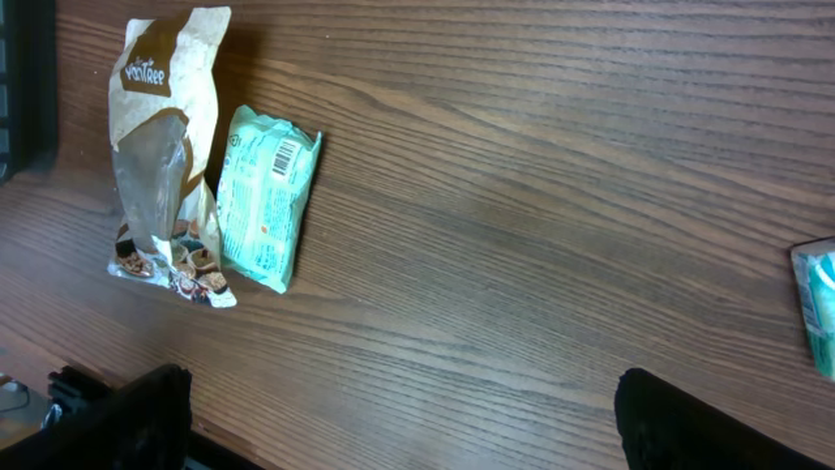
### left/right distance from the fingertips to the tan PanTree snack bag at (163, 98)
Around 18.0cm to the left.

### left/right distance from the fingertips to the green packet at (270, 150)
Around 10.5cm to the left.

### What's the approach distance from the fingertips to the tan PanTree snack bag?
23.9cm along the approach axis.

### the depth at the green packet at (270, 150)?
It's 30.7cm away.

